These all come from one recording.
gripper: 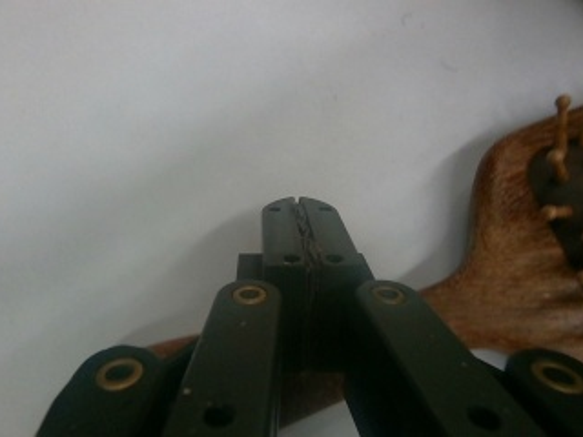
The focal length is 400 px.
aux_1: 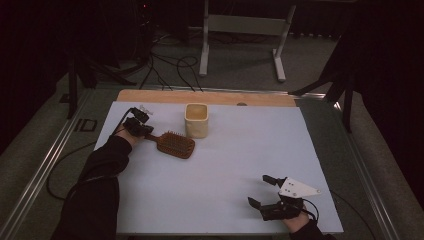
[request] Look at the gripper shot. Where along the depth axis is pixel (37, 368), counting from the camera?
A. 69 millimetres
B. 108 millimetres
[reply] B.
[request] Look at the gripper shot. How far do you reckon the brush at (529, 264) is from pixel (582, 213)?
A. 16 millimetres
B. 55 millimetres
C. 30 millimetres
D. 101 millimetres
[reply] A.
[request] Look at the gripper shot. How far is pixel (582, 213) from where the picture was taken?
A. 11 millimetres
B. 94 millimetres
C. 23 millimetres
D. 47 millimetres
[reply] B.
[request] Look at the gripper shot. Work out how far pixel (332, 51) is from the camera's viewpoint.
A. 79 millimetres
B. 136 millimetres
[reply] B.
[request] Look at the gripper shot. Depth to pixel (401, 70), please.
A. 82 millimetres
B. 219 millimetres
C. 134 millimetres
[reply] C.
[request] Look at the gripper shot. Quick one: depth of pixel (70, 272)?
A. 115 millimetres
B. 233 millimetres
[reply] A.
